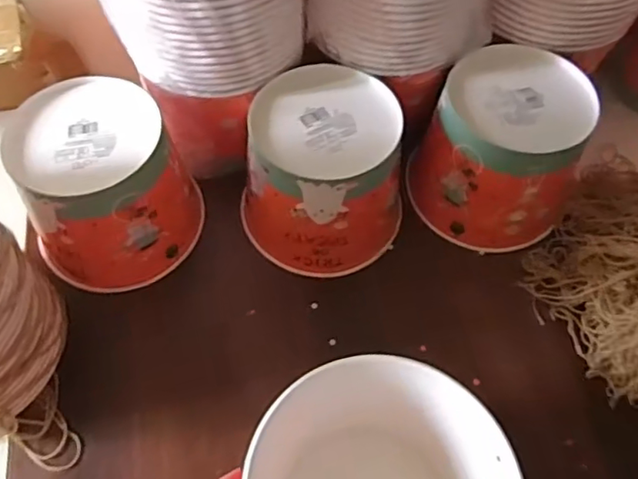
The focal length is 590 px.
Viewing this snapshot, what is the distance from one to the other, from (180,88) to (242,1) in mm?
108

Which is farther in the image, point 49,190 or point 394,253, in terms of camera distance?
point 394,253

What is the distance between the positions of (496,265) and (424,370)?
0.23 m

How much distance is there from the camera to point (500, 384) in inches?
20.46

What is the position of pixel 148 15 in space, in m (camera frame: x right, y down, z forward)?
(-0.133, -0.174, 0.446)

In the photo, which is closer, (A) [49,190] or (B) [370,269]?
(A) [49,190]

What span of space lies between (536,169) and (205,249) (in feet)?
1.04

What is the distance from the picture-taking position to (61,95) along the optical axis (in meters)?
0.51

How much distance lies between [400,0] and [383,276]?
25.5 cm

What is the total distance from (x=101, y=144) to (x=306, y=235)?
195mm

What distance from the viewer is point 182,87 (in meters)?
0.50

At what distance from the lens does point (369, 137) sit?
1.630 ft

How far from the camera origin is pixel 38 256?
1.891ft

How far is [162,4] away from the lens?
430 mm

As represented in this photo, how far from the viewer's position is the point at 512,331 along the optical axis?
0.55 meters

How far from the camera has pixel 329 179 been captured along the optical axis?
0.47 meters

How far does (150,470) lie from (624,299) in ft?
1.39

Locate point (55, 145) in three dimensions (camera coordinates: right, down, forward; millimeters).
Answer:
(-224, -80, 490)

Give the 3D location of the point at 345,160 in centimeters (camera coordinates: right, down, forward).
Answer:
(2.2, -6.6, 48.4)

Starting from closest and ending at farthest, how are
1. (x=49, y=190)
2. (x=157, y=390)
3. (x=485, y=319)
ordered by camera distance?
(x=49, y=190) < (x=157, y=390) < (x=485, y=319)

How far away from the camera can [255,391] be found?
0.52 m

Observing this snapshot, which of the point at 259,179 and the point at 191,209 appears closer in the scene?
the point at 259,179

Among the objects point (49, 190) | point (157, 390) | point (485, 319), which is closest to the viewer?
point (49, 190)
